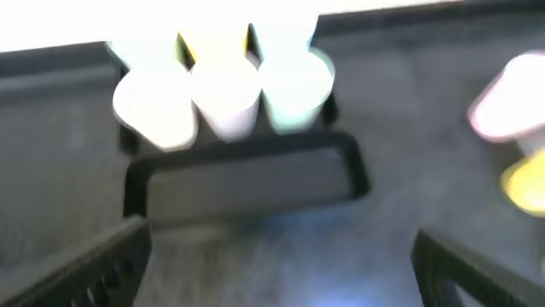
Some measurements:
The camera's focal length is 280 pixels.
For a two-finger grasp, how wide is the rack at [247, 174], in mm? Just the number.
85

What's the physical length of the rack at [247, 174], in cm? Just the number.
28.7

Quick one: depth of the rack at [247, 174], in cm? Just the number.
34.6

